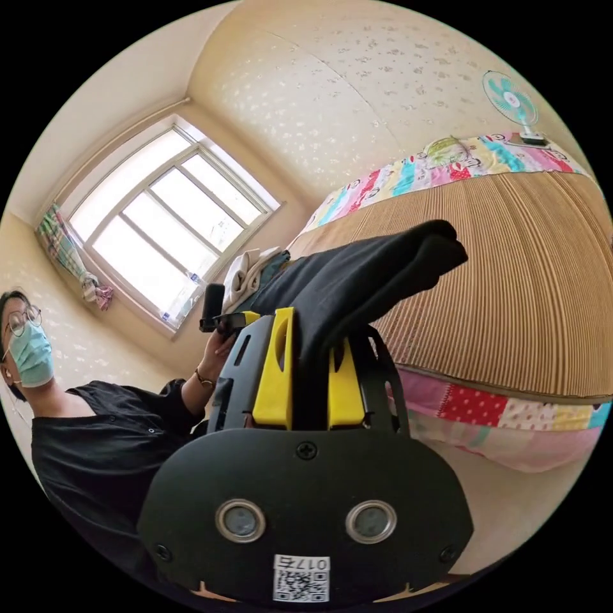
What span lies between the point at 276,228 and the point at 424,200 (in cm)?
157.9

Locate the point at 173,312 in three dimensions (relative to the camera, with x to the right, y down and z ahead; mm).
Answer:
(-1286, 1, 1440)

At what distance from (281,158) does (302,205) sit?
63.2cm

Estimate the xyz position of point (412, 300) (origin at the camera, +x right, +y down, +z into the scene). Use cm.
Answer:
(24.7, -2.8, 37.5)

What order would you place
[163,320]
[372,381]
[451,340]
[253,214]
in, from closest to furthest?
[372,381] → [451,340] → [163,320] → [253,214]

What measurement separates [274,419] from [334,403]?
23 millimetres

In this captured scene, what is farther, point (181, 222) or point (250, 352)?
point (181, 222)

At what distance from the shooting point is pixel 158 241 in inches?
52.25

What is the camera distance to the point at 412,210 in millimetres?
579

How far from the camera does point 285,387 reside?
69mm

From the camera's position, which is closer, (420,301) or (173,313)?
(420,301)

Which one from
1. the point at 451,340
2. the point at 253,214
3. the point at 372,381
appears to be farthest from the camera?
the point at 253,214

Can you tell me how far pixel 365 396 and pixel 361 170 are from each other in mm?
1875

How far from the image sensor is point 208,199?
1.58m

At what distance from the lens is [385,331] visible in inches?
15.09

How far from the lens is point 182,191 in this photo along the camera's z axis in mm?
1409

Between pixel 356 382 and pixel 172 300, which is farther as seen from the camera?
pixel 172 300

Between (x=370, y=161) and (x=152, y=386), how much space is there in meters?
2.44

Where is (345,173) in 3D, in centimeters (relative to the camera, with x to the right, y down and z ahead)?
(37.6, -134.5, 140.3)

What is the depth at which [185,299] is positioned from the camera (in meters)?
1.50

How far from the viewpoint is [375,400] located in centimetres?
6.3

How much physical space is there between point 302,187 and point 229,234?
1008 millimetres

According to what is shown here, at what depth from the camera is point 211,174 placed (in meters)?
1.56
